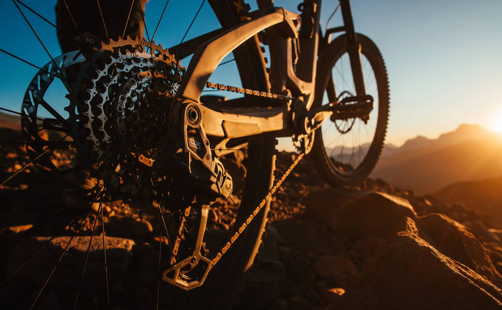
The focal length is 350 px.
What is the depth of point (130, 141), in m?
0.462
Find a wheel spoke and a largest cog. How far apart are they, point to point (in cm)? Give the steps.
Wheel spoke: pixel (88, 251), depth ≈ 44.7 cm
Largest cog: pixel (125, 114), depth ≈ 45.4 cm
Offset in the image plane ≈ 17.9 cm
Depth offset = 45.4 − 44.7 = 0.7 cm
Distance = √(offset in the image plane² + depth offset²) = √(17.9² + 0.7²) = 17.9 cm
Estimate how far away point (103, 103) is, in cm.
44.4
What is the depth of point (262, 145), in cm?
64.9
